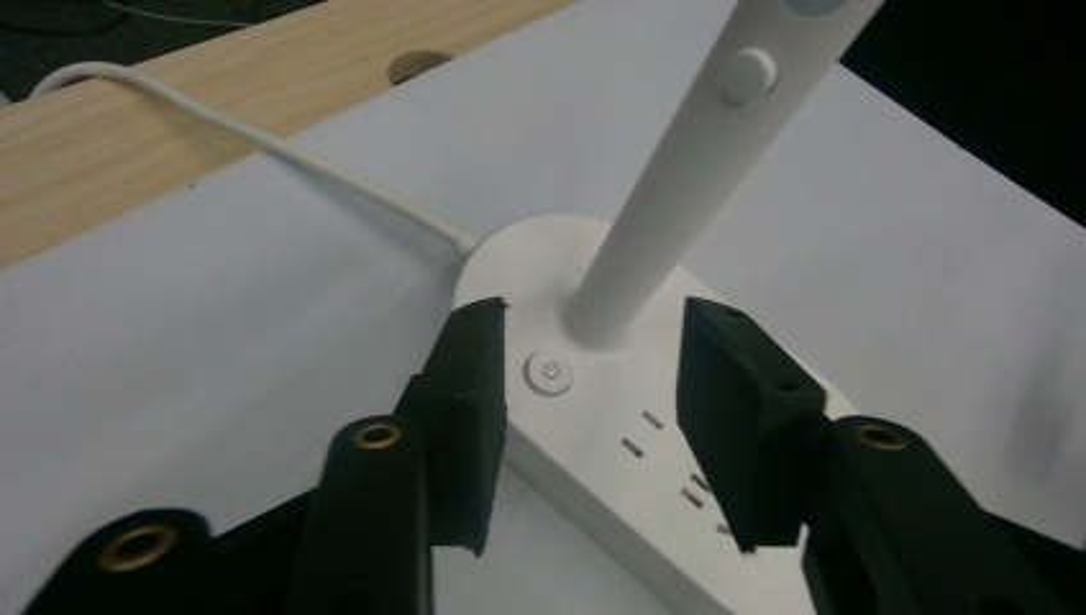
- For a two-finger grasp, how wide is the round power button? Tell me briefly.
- 1.6 cm, roughly.
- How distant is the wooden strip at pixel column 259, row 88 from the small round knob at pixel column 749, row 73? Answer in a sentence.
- It's about 26.3 cm.
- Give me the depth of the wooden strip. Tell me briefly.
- About 28.0 cm from the camera.
